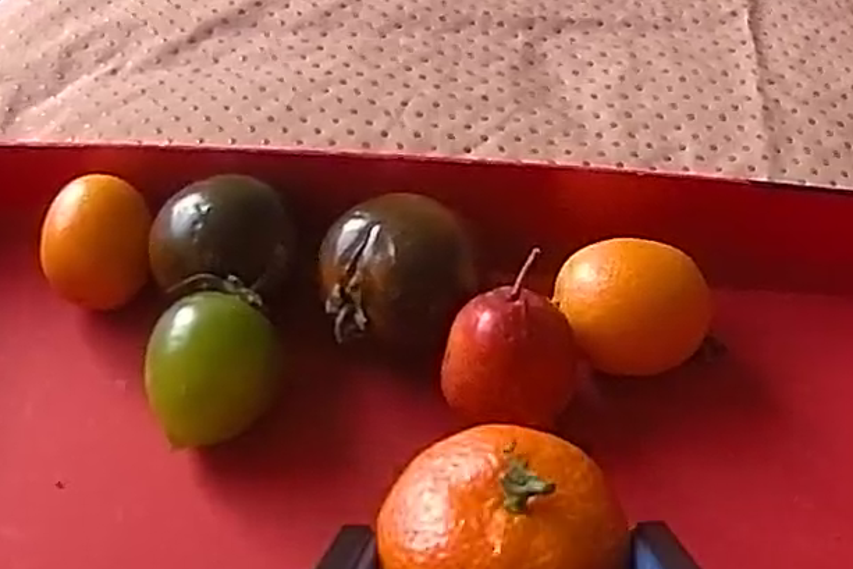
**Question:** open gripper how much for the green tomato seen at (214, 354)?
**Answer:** Approximately 30 mm.

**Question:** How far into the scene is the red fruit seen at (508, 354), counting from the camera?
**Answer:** Approximately 216 mm.

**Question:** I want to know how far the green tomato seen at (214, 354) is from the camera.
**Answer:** Approximately 214 mm.

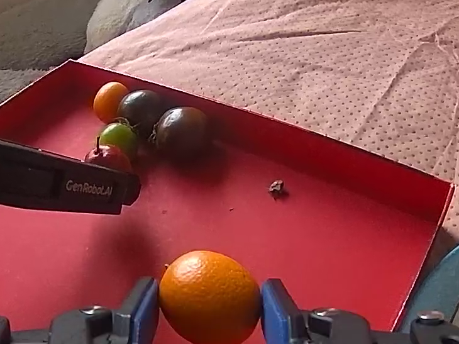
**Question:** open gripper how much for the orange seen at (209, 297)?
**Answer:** Approximately 31 mm.

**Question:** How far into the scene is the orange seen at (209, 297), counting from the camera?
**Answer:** Approximately 128 mm.

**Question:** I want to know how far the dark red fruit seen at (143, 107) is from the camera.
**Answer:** Approximately 331 mm.

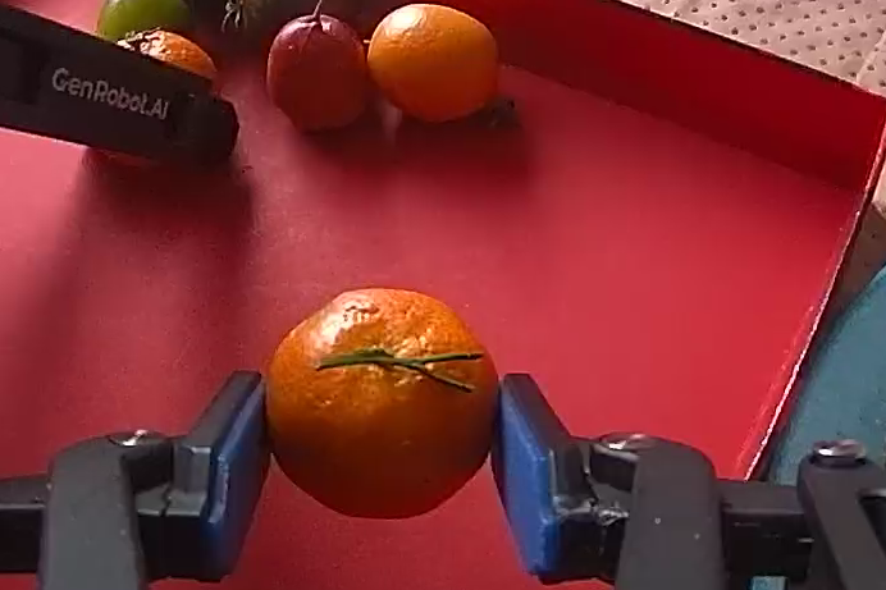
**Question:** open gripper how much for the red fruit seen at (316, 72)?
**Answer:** Approximately 28 mm.

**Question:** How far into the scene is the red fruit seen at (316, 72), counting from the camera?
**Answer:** Approximately 261 mm.

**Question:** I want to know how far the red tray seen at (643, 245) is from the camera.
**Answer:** Approximately 235 mm.

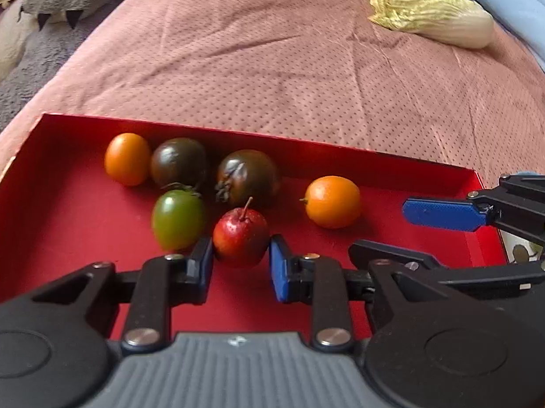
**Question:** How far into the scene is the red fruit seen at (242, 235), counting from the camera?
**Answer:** Approximately 141 mm.

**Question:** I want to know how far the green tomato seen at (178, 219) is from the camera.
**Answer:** Approximately 169 mm.

